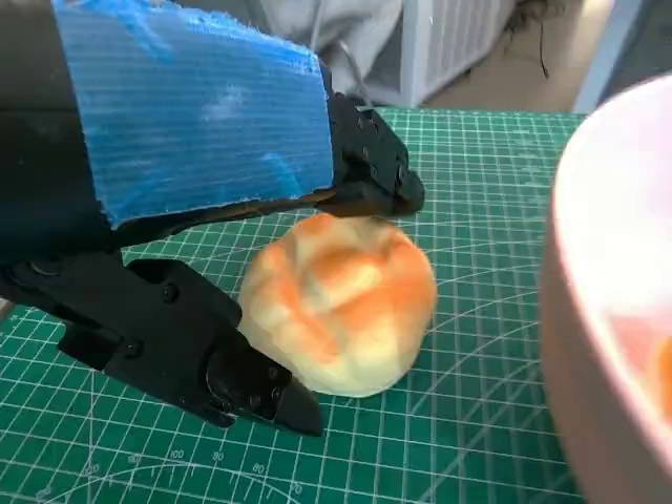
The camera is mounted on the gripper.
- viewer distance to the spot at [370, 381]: 14.3 cm.
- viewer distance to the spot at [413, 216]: 23.1 cm.
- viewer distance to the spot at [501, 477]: 13.7 cm.
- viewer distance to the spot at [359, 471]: 14.2 cm.
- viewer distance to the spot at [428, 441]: 14.7 cm.
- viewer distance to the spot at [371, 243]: 15.6 cm.
